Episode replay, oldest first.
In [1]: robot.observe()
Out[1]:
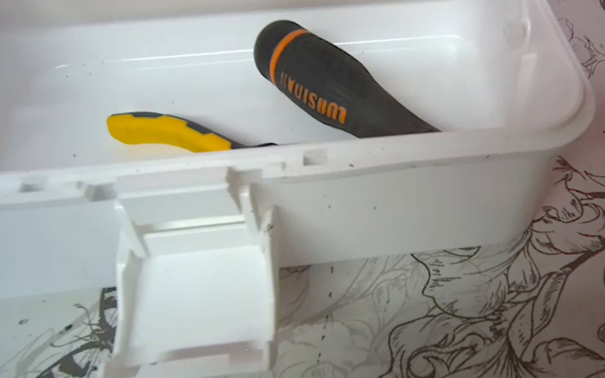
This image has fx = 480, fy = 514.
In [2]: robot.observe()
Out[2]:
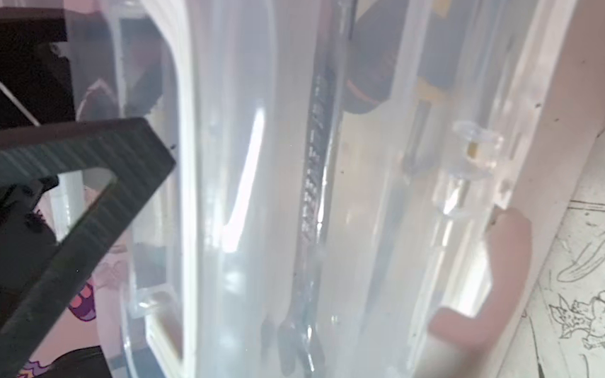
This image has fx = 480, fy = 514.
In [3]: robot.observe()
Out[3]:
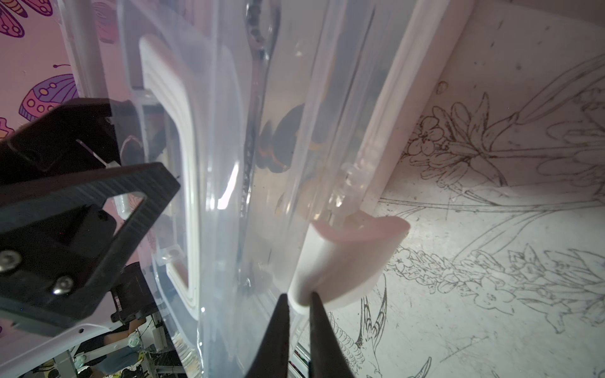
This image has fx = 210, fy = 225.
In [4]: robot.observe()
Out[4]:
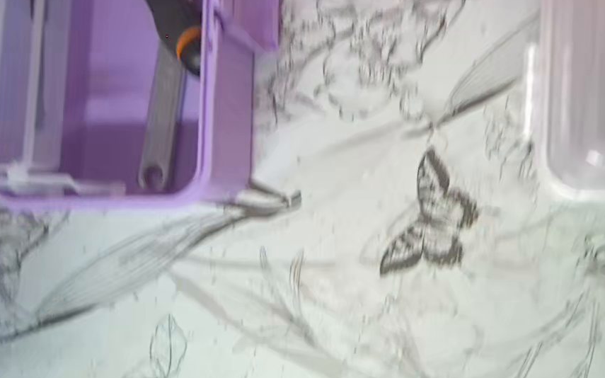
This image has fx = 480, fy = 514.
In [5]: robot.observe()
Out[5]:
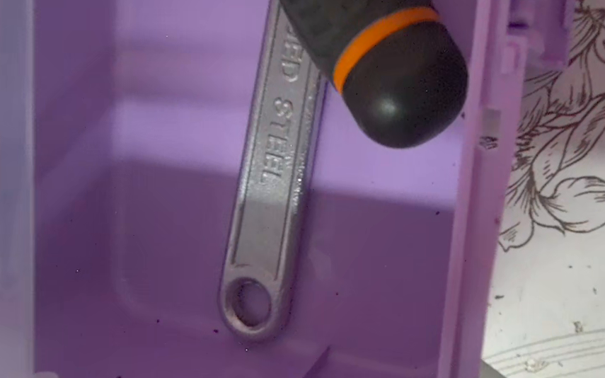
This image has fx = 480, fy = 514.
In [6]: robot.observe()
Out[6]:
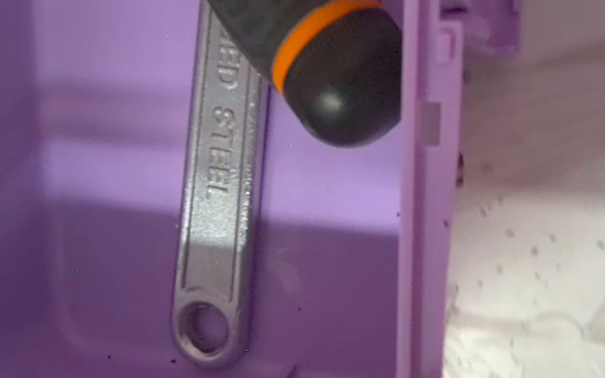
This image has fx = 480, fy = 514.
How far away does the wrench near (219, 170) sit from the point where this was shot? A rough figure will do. It's 15 centimetres away.
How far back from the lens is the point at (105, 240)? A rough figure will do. Roughly 17 centimetres.
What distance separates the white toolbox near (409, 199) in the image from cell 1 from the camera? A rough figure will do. Somewhere near 16 centimetres.
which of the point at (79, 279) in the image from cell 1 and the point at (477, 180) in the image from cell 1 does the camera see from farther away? The point at (79, 279) in the image from cell 1.
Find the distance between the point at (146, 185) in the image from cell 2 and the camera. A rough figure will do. The camera is 14 centimetres from the point at (146, 185) in the image from cell 2.
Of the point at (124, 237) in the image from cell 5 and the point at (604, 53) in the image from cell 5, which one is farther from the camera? I think the point at (124, 237) in the image from cell 5.
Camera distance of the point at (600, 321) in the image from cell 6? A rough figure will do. I'd estimate 13 centimetres.
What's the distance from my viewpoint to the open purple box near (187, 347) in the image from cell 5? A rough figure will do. 19 centimetres, roughly.
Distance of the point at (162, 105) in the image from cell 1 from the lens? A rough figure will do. It's about 28 centimetres away.
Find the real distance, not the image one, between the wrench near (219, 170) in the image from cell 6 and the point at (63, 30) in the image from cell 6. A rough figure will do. approx 6 centimetres
